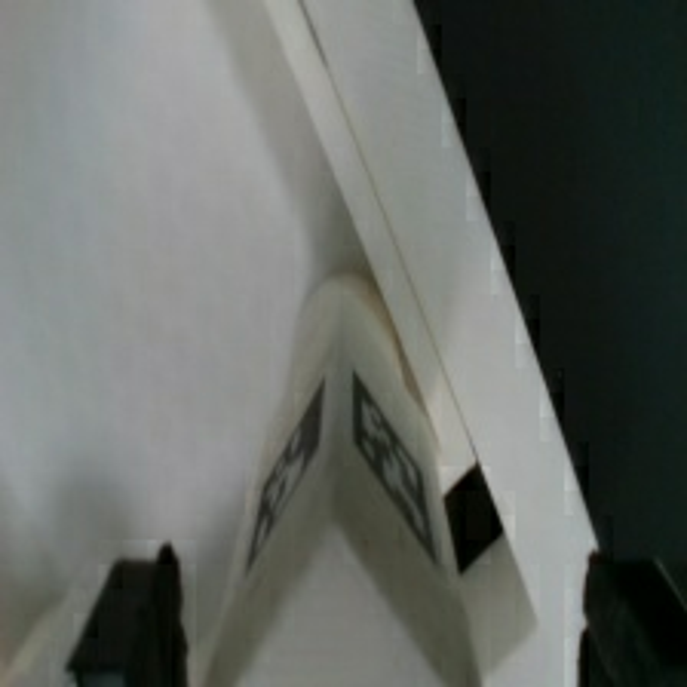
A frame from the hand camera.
Between the point at column 507, row 213 and the point at column 16, row 75, how far is it? Give it in millimeters. Roughly is fine. Tell me briefly.
Just about 145 millimetres.

Work out how far the point at column 274, row 369 is from the camera's viewpoint. Give it in millimeters. Roughly is fine. Tell me briefly.
155 millimetres from the camera.

is the point at column 507, row 213 more distant from the lens than the point at column 354, row 391
Yes

Estimate how far the point at column 295, row 529 lies from the point at column 415, row 271 in the physical scene. Give it in millimeters. Roughly is fine. Tell me briefly.
Close to 61 millimetres.

Camera-to-point at column 16, row 75 range? Give it in millimeters. Roughly is fine. Answer in a sentence.
The point at column 16, row 75 sits about 138 millimetres away.

distance from the point at column 274, row 369 to the point at column 354, row 391? Give it in millimeters. Roughly is fine. Tell me briefly.
Best guess: 66 millimetres.

